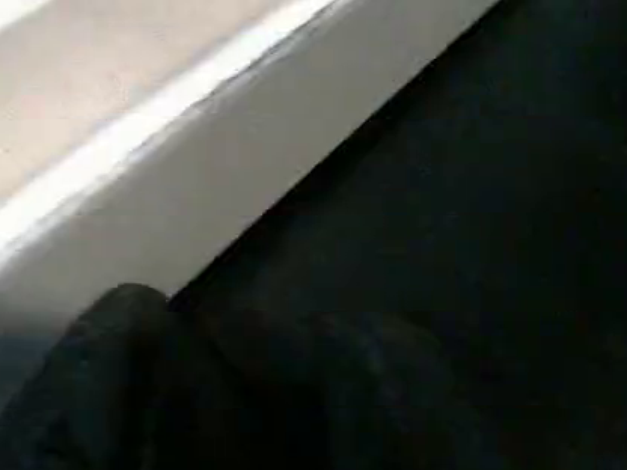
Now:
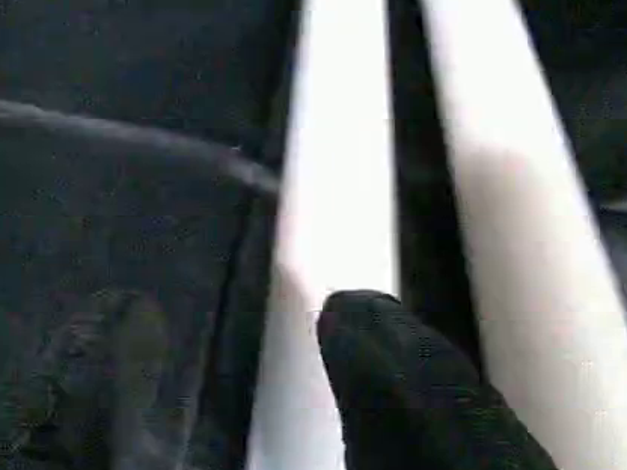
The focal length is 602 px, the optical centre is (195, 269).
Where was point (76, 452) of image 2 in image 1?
on the gripper
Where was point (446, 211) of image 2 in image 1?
out of view
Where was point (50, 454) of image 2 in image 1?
on the gripper
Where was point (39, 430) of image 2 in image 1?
on the gripper
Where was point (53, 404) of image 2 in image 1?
on the gripper
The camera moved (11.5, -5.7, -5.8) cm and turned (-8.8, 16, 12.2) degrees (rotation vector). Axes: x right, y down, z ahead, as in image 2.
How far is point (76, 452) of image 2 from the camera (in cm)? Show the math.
Match in image 1: it moves with the camera, so can't triangulate
Depth by eye ≈ 7.5 cm
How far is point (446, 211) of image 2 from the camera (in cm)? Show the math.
Match in image 1: out of view, so can't triangulate
Depth by eye ≈ 20.6 cm
